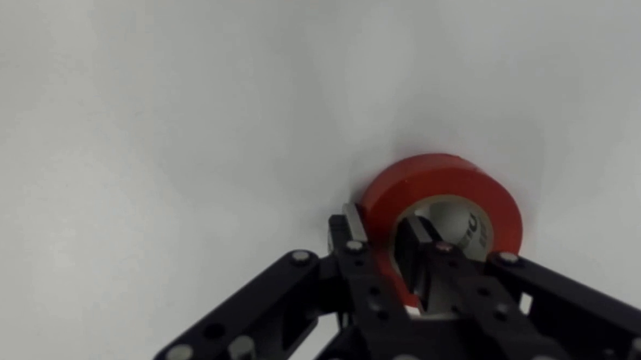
Guess how far the point at (435, 179) is from the lens. -> ~146 millimetres.
Measure how far the point at (567, 68) and the point at (395, 222) are from each other. -> ~88 millimetres.
I want to know how far the point at (120, 208) is from the camera. -> ~174 millimetres.
Say how far the point at (298, 59) is from the point at (120, 208). -> ~110 millimetres.
